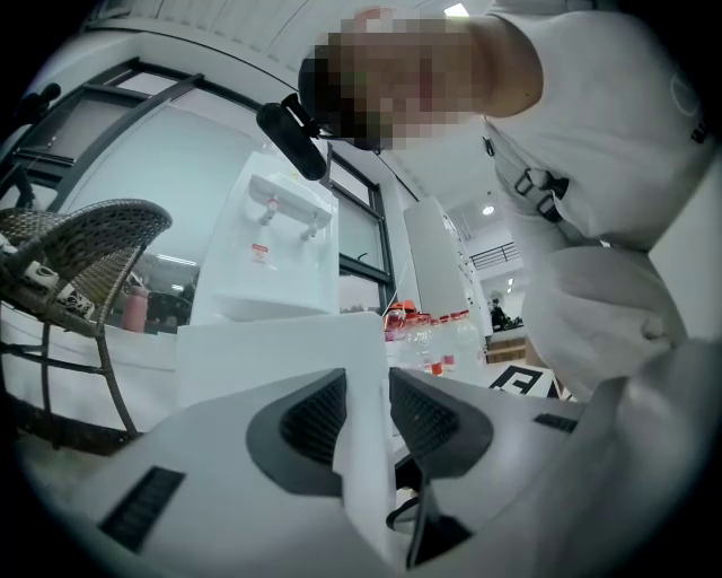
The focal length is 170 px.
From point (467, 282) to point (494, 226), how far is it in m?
7.091

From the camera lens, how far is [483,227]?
251.55 inches

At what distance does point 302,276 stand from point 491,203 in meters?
7.310

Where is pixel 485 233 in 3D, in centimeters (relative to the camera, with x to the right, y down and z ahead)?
(537.6, -244.7, 637.4)

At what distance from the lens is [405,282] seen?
64.76 inches

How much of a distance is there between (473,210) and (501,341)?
18.570 feet

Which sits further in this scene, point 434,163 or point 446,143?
point 434,163

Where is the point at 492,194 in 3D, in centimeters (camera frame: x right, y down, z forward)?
(444.4, -324.4, 460.6)

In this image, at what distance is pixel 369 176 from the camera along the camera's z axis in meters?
2.156

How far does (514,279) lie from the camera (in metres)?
5.369

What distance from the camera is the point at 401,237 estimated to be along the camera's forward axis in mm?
1822

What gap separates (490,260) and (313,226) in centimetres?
801.9

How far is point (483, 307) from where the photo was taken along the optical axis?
1.878 m

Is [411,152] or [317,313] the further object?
[411,152]

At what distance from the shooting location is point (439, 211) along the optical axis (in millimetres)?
1566

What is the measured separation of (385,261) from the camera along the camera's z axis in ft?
5.986

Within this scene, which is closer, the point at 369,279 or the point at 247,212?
the point at 247,212
